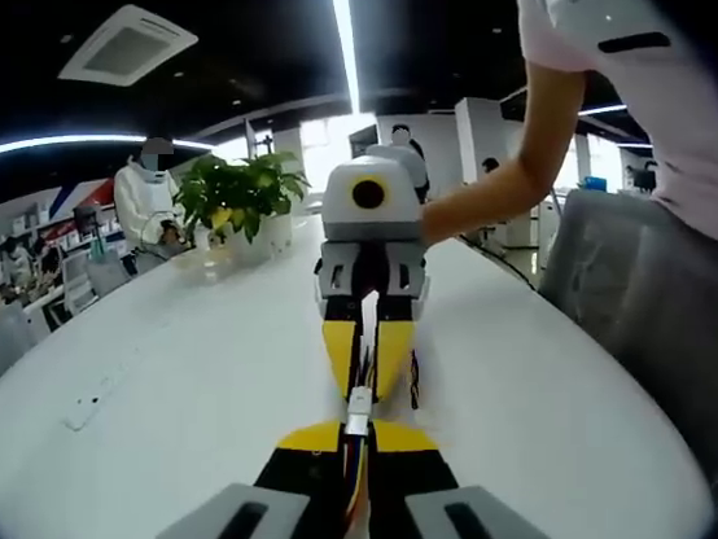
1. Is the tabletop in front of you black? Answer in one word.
No
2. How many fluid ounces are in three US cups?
24 fluid ounces
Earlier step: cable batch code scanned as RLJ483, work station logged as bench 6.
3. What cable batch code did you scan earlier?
The cable batch code I scanned was RLJ483.
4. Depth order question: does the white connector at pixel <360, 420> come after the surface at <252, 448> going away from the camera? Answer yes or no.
no
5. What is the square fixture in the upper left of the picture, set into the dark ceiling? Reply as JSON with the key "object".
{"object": "ceiling air vent"}
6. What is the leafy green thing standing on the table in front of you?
A potted plant
